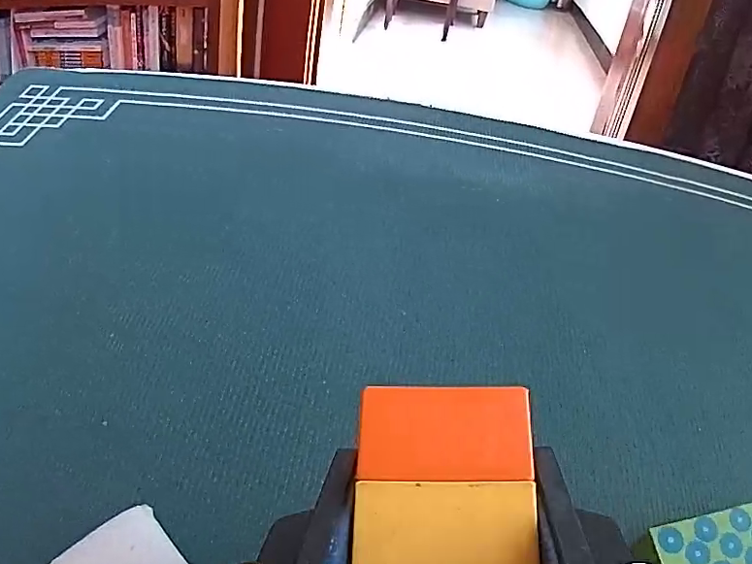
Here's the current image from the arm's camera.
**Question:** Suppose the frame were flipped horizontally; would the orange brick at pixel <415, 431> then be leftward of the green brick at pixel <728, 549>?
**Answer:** no

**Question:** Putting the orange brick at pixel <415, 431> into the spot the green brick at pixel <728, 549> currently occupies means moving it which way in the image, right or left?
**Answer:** right

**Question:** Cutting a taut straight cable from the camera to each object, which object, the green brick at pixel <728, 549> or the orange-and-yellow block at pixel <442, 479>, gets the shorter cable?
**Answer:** the orange-and-yellow block

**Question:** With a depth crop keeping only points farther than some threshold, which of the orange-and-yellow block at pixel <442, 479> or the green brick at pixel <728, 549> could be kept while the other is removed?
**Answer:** the green brick

